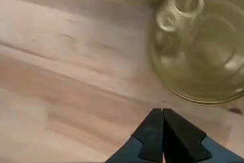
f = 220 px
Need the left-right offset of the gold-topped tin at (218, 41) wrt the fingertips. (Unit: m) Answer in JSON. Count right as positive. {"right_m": 0.040}
